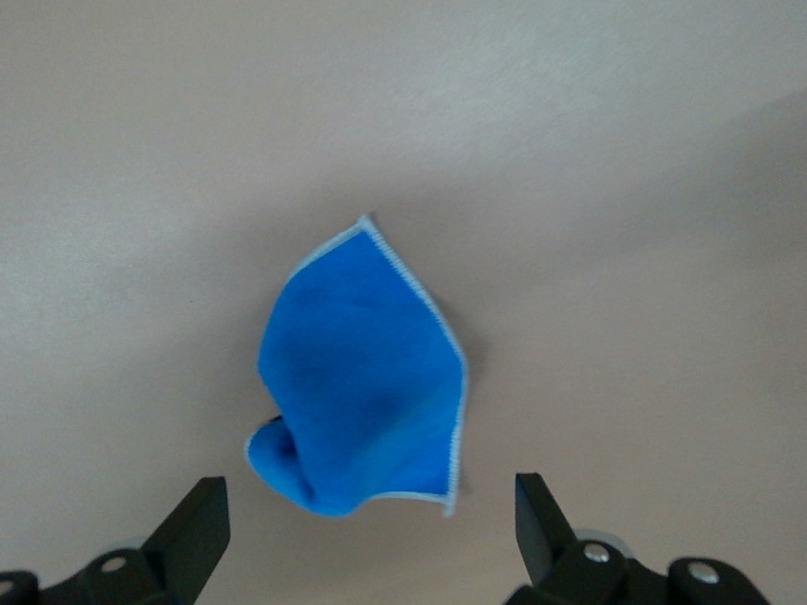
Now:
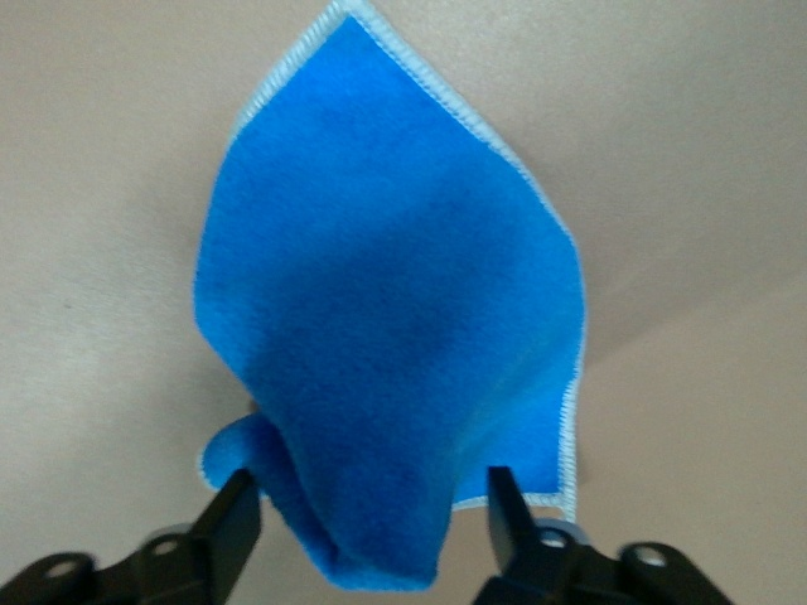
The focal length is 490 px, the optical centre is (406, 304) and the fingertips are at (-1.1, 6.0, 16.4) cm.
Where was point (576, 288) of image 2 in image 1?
[458, 379]
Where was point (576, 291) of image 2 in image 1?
[458, 381]
